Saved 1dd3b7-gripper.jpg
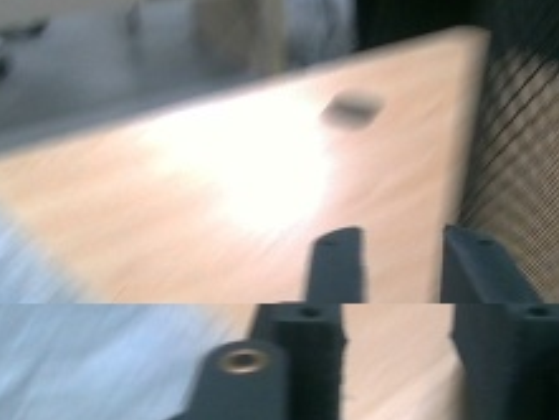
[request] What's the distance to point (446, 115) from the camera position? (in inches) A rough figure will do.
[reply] Around 17 in
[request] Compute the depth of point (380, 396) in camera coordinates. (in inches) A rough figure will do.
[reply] Around 10 in
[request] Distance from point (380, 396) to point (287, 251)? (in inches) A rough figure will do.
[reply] Around 4 in
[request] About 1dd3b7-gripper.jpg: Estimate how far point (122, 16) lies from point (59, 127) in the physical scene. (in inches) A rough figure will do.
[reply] Around 28 in
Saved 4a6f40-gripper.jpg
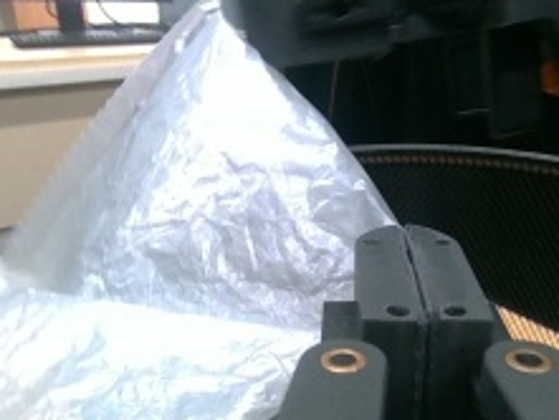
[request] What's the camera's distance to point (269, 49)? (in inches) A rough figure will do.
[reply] Around 6 in
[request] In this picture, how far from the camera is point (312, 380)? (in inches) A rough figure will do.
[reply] Around 3 in
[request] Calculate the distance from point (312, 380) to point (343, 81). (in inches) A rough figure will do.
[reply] Around 59 in
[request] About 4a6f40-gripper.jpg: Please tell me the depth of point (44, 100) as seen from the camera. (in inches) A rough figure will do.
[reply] Around 58 in
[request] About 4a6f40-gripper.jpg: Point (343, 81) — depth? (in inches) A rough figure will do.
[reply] Around 59 in
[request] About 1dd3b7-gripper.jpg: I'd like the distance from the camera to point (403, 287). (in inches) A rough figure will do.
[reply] Around 12 in
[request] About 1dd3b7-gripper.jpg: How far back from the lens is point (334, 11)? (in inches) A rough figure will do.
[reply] Around 82 in
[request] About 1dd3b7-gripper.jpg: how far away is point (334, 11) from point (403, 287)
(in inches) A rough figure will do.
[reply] Around 76 in
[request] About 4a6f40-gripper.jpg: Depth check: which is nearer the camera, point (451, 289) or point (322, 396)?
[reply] Point (322, 396)
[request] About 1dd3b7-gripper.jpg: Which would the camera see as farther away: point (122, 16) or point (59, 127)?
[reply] Point (122, 16)
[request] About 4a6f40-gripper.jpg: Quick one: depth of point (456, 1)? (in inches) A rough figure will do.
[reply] Around 5 in
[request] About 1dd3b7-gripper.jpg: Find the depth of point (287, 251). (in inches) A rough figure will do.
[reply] Around 13 in
